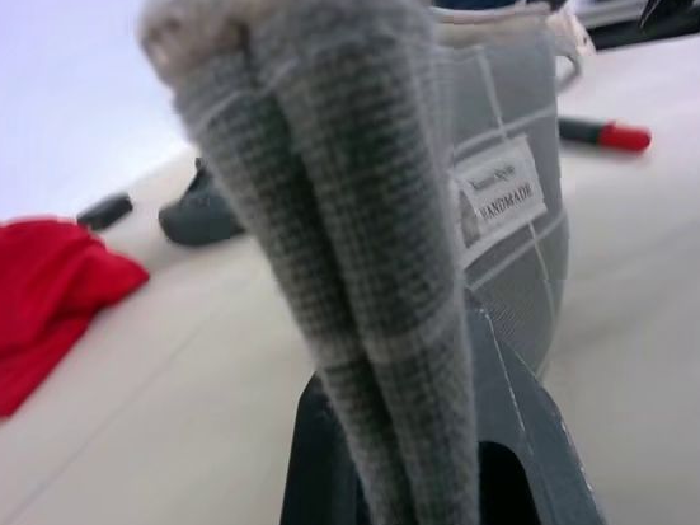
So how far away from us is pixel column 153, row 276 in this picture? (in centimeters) 44.0 cm.
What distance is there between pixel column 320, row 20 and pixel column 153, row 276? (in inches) 16.9 in.
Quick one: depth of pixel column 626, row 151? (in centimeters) 38.4 cm.
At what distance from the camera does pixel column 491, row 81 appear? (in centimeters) 13.0 cm.
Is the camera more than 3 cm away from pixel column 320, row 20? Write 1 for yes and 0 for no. 1
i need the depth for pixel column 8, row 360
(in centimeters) 34.2 cm.
